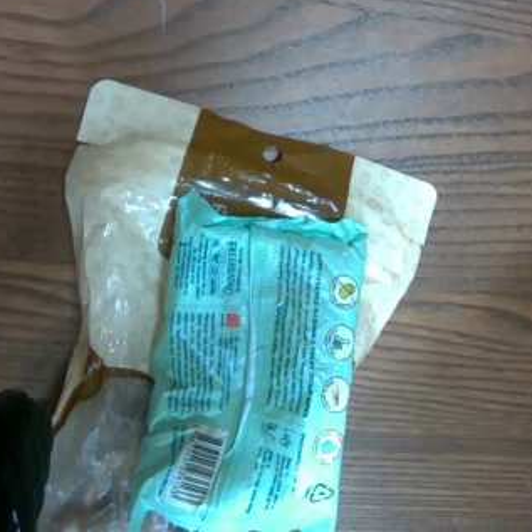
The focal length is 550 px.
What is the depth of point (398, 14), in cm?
23.7
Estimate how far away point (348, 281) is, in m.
0.210
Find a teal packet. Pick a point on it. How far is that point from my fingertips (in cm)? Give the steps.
Where the fingertips would meet: pixel (298, 424), depth ~ 9.5 cm
Teal packet: pixel (240, 458), depth ~ 19.8 cm
Ahead = object depth - fingertip depth = 19.8 - 9.5 = 10.3 cm
Right of the fingertips ~ -2.2 cm
Down from the fingertips ~ 4.9 cm
Straight-line distance = sqrt(ahead**2 + right**2 + down**2) = sqrt(10.3**2 + (-2.2)**2 + 4.9**2) = 11.6 cm
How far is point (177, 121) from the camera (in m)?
0.221
